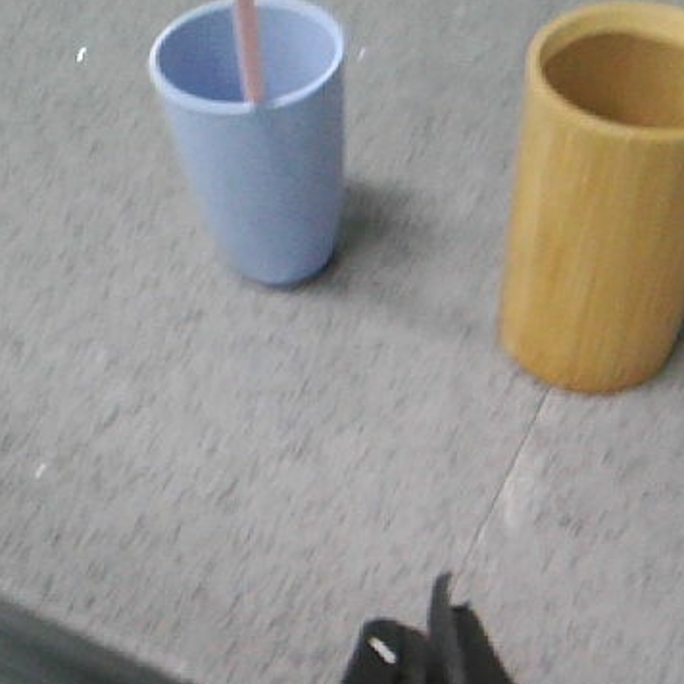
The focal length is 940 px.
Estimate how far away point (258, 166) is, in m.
0.384
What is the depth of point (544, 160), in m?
0.331
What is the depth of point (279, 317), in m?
0.445
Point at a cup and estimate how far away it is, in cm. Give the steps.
Position in the image: (264, 164)
Opposite edges: (175, 141), (342, 141)
Apparent size = 342 − 175 = 167 px
Real size ≈ 6.9 cm
Depth = focal length × real size / apparent size = 940 × 6.9 / 167 = 38.8 cm
